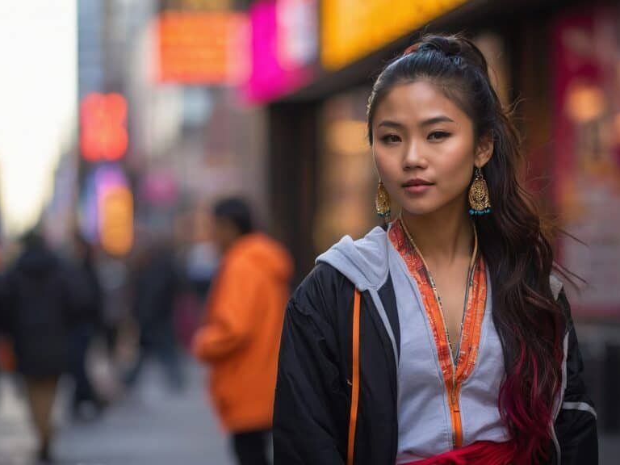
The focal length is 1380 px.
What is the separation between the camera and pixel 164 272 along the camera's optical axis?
18605 mm

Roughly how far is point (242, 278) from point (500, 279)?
4.10 meters

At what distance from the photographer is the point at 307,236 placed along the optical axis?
66.2ft

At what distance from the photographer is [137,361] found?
1740cm

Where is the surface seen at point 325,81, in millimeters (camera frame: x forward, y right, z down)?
(16766, 191, -1837)

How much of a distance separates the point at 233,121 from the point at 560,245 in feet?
92.2

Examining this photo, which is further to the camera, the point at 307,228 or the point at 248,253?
the point at 307,228

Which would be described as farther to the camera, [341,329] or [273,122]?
[273,122]

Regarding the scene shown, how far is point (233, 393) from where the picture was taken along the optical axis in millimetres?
7136

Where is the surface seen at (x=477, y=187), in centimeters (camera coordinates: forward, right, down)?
(327, 40, -11)

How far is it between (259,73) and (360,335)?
667 inches

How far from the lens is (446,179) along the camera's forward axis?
3.14 metres

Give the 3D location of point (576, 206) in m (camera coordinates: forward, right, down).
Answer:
(12.29, 2.37, -0.23)

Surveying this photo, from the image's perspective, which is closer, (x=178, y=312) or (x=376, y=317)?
(x=376, y=317)

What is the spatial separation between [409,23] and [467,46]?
30.1ft

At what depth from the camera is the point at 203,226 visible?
3749 cm

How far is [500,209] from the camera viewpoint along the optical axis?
10.9ft

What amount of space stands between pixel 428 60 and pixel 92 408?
42.2 ft

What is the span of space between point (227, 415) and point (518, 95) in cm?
391

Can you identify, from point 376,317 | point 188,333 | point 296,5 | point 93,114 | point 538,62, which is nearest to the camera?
point 376,317

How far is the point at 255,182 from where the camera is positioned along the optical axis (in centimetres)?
3037

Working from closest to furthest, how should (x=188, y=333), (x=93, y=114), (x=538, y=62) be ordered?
(x=538, y=62), (x=188, y=333), (x=93, y=114)

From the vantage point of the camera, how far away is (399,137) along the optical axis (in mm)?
3137
